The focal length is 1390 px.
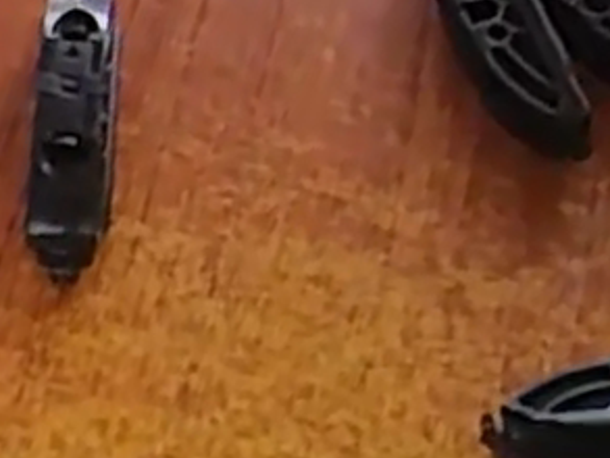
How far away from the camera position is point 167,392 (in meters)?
0.30

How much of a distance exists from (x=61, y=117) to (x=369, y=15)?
8.9 cm

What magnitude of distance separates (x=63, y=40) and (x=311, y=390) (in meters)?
0.10

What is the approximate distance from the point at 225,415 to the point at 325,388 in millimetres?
23

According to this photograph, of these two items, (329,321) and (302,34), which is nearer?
(329,321)

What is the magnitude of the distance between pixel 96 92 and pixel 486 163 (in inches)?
3.76

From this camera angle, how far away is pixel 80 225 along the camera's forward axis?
0.31 m

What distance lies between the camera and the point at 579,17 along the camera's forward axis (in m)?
0.35

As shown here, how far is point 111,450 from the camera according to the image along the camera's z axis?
292 mm

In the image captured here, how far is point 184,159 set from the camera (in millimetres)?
334

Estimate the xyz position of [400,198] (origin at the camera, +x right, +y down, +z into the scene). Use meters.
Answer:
(0.023, -0.007, 0.332)

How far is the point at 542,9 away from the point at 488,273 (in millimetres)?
71

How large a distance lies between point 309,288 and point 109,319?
0.05 metres

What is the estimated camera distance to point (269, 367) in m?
0.31

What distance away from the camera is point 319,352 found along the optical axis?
0.31 metres

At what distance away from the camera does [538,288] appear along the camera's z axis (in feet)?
1.06

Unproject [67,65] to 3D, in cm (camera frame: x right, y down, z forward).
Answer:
(-5.5, -3.8, 32.3)

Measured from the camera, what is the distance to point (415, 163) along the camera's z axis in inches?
13.27

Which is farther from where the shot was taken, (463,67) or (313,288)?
(463,67)

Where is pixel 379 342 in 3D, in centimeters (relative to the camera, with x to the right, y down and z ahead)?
(1.7, 2.5, 31.0)
